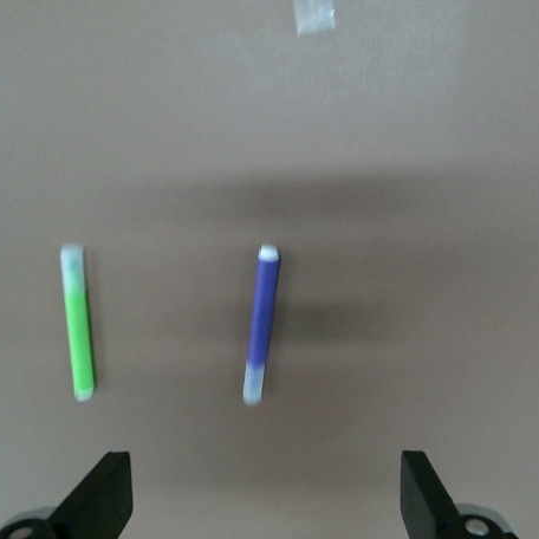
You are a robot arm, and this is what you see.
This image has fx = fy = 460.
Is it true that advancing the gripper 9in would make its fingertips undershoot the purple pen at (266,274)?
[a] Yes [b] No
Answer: [b] No
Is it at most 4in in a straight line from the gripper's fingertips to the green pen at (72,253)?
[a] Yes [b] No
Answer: [b] No
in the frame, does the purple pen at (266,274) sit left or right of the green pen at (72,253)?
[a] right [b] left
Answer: [a] right
